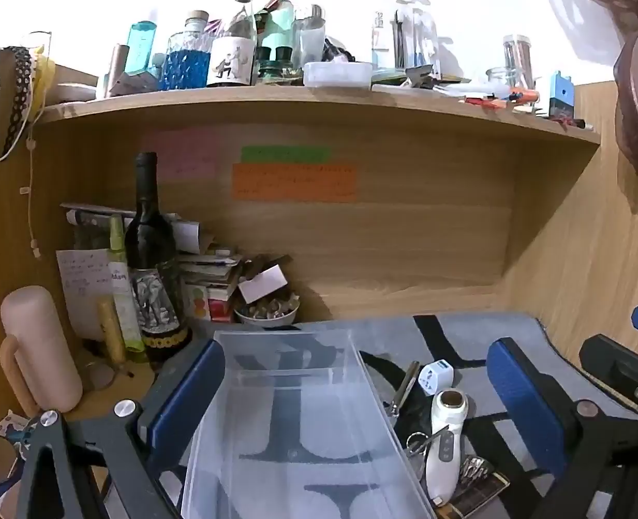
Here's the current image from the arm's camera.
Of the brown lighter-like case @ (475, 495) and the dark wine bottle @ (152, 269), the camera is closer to the brown lighter-like case.
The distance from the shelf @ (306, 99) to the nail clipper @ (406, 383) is 0.347 meters.
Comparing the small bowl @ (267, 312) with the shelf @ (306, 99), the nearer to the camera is the shelf.
